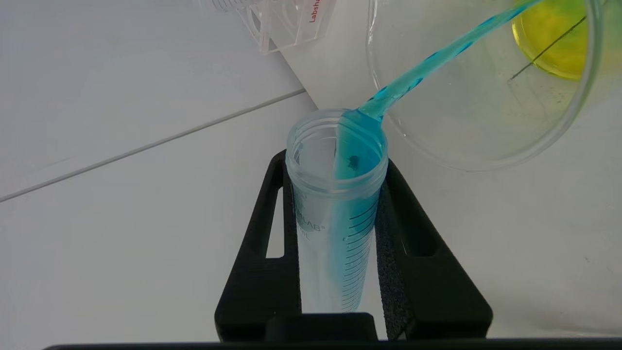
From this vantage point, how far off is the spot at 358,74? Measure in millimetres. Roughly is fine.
304 mm.

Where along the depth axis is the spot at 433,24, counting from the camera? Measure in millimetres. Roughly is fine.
216 mm.

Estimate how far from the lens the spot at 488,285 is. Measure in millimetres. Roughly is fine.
297 mm.

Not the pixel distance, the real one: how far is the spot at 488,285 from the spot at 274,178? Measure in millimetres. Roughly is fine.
280 mm.

